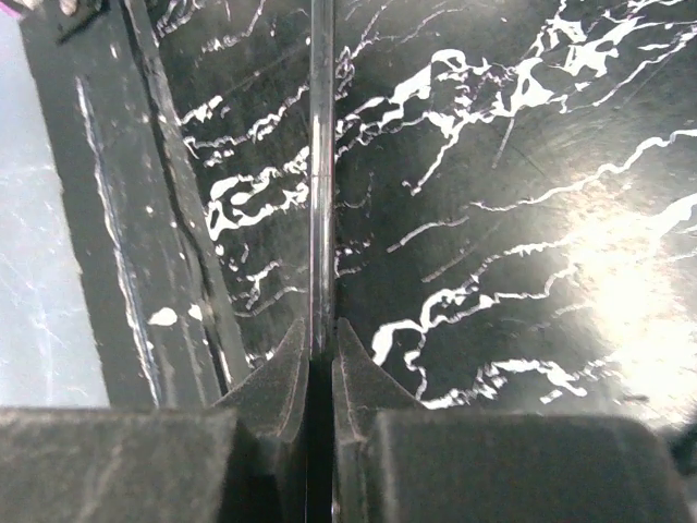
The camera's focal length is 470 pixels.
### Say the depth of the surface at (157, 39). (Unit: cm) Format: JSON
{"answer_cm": 38.7}

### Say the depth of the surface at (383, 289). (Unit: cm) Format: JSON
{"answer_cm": 30.8}

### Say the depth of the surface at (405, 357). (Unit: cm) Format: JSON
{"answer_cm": 30.2}

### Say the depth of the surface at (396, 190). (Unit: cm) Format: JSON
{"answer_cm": 30.6}

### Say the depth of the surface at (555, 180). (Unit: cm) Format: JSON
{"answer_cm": 27.0}

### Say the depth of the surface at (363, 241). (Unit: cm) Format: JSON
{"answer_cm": 31.4}

